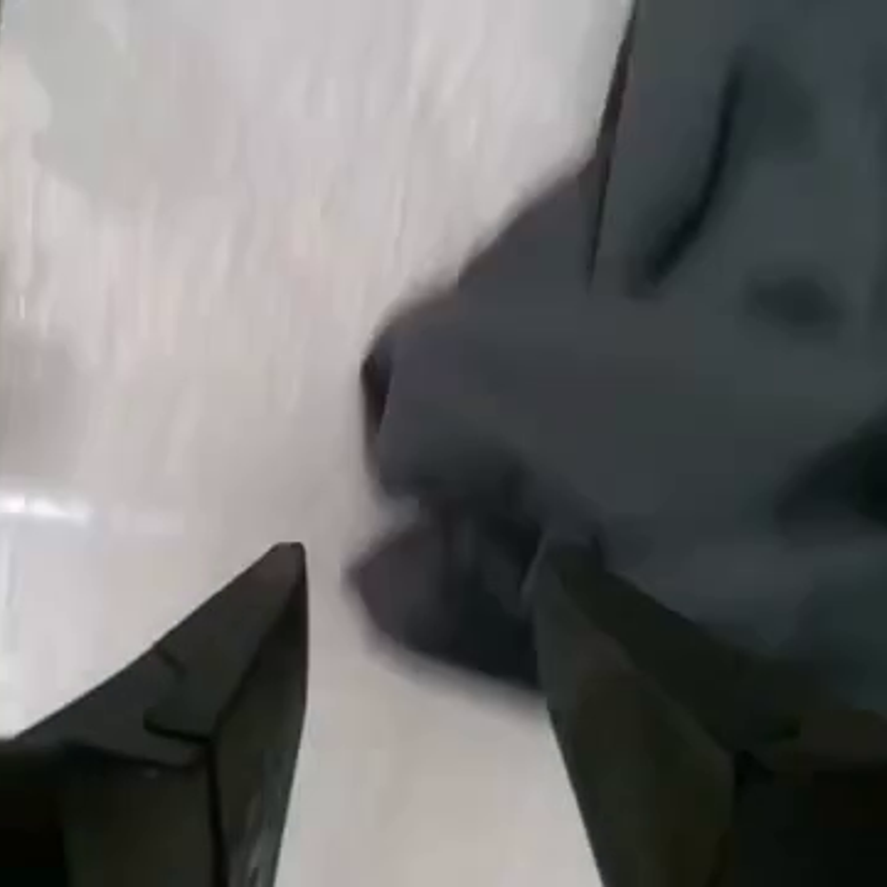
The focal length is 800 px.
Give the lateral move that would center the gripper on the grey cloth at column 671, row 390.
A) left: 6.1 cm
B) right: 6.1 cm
B) right: 6.1 cm
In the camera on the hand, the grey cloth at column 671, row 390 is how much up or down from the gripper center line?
Up: 0.6 cm.
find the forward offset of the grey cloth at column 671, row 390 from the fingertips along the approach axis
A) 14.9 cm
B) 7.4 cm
B) 7.4 cm
